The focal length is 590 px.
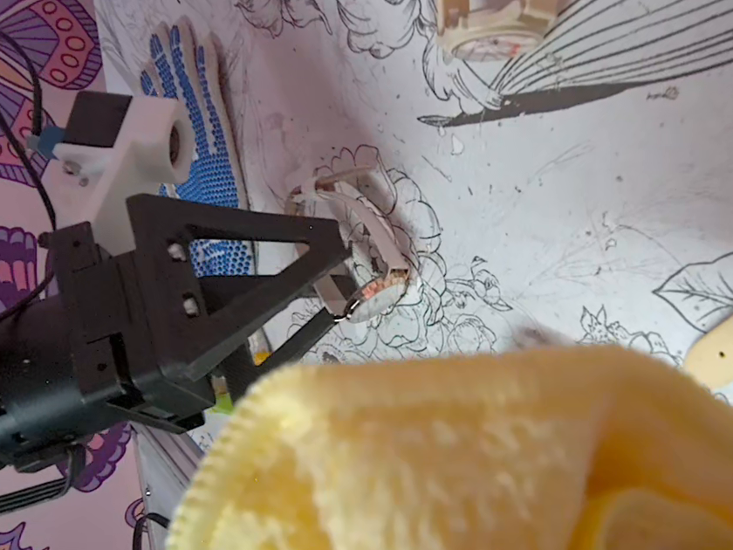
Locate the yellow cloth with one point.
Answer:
(502, 522)

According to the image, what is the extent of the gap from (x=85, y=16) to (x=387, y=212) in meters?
0.46

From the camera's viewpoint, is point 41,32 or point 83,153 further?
point 41,32

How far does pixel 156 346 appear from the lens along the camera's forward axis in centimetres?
21.6

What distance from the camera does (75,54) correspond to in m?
0.60

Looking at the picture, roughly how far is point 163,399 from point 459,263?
0.401 ft

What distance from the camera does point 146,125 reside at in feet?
0.93

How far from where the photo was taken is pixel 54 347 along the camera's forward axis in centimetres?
24.2

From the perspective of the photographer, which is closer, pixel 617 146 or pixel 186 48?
pixel 617 146

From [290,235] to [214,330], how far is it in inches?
1.81

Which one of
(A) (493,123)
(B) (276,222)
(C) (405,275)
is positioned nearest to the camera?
(A) (493,123)

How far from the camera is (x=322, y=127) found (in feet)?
0.99

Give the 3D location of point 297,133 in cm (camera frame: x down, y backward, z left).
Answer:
(-7.1, -32.2, 3.4)

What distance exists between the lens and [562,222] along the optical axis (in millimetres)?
199

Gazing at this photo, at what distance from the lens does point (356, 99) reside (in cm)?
27.6

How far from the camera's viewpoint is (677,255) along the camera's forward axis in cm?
16.8

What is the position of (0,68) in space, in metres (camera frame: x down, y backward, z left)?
(-0.168, -0.568, 0.311)

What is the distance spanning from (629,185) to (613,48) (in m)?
0.04
